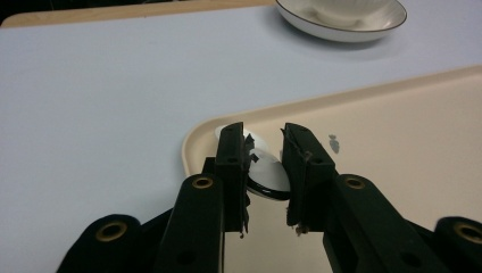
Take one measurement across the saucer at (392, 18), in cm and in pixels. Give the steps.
Physical size ≈ 14.8 cm
Edges: (288, 21), (404, 21)
Apparent size = 404 − 288 = 116 px
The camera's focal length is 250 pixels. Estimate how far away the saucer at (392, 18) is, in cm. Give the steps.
Depth = focal length × physical size / apparent size = 250 × 14.8 / 116 = 31.9 cm
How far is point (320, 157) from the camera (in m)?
0.080
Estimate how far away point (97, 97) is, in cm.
23.7
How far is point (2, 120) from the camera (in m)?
0.214
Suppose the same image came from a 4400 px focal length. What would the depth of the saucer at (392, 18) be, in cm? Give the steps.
Depth = focal length × physical size / apparent size = 4400 × 14.8 / 116 = 561.4 cm
